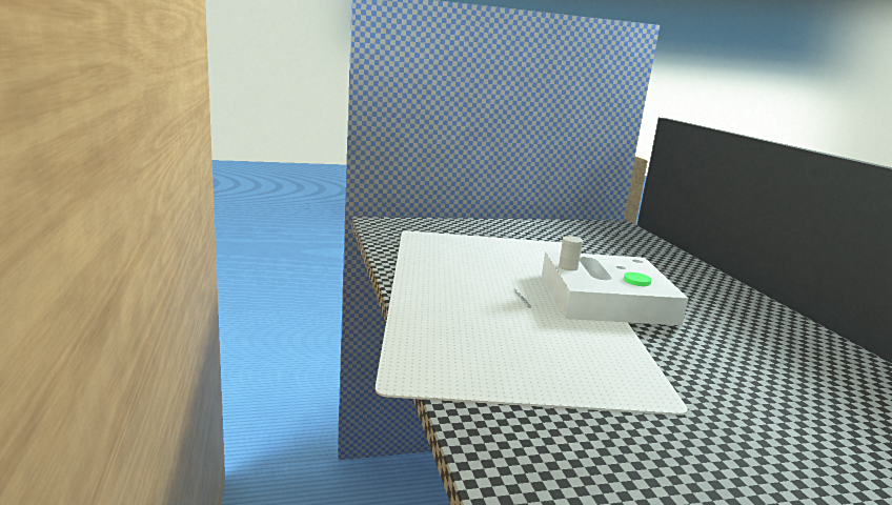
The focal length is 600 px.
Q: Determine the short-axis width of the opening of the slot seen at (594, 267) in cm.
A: Around 3.5 cm.
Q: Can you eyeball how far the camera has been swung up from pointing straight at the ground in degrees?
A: Around 71 deg.
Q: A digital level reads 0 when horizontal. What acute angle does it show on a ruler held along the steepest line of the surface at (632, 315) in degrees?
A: Around 90 deg.
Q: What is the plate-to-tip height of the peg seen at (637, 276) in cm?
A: Around 0.8 cm.
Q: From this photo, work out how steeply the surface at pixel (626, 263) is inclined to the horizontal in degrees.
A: Around 2 deg.
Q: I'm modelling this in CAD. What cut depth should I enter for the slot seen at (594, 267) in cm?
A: Around 2.1 cm.
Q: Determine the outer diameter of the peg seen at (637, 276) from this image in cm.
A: Around 4.3 cm.
